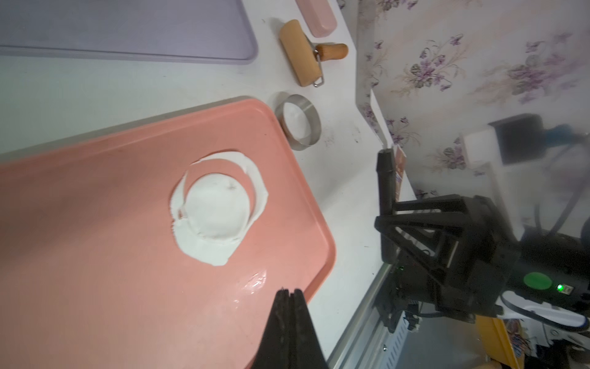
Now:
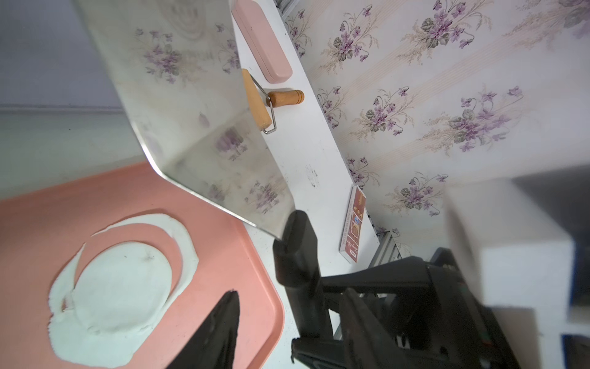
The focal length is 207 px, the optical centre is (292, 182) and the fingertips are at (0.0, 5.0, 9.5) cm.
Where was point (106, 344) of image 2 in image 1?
[211, 247]
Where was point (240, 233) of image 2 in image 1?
[297, 176]
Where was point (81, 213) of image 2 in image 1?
[181, 146]
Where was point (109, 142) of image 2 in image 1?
[193, 89]
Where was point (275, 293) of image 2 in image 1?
[328, 231]
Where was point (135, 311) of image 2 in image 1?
[227, 226]
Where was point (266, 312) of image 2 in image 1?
[320, 245]
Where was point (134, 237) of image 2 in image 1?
[219, 170]
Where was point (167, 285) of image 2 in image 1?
[247, 210]
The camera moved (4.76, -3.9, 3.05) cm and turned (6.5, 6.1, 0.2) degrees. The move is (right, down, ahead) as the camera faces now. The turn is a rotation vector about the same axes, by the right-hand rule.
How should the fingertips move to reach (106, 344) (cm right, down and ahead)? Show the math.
Same point in image 1: (211, 247)
Lens distortion: small
Without the rotation = (211, 247) rotated by (-6.5, -6.1, -0.2) degrees = (180, 278)
Disparity in x = 180 − 106 = 74 px
Pixels from centre = 180 − 292 = -112 px
Depth = (focal length × move right − pixels from centre × move ahead) ÷ disparity = (207 × 4.76 − (-112) × 3.05) ÷ 74 = (985.32 − (-341.6)) ÷ 74 = 1326.92 ÷ 74 = 17.9 cm
Right of the camera ≈ -16.2 cm
Down from the camera ≈ 13.2 cm
Offset = (right, down, depth) − fingertips = (-16.2, 13.2, 17.9) − (0.0, 5.0, 9.5) = (-16.2, 8.2, 8.4) cm
Is that point where the fingertips would close? no
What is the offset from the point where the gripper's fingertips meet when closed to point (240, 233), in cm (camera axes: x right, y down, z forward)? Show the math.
Same point in image 1: (297, 176)
Lens distortion: small
Without the rotation = (297, 176) rotated by (-6.5, -6.1, -0.2) degrees = (275, 200)
Disparity in x = 275 − 240 = 35 px
Pixels from centre = 275 − 292 = -17 px
Depth = (focal length × move right − pixels from centre × move ahead) ÷ disparity = (207 × 4.76 − (-17) × 3.05) ÷ 35 = (985.32 − (-51.85)) ÷ 35 = 1037.17 ÷ 35 = 29.6 cm
Right of the camera ≈ -7.5 cm
Down from the camera ≈ 6.9 cm
Offset = (right, down, depth) − fingertips = (-7.5, 6.9, 29.6) − (0.0, 5.0, 9.5) = (-7.5, 1.9, 20.1) cm
Is that point where the fingertips would close? no
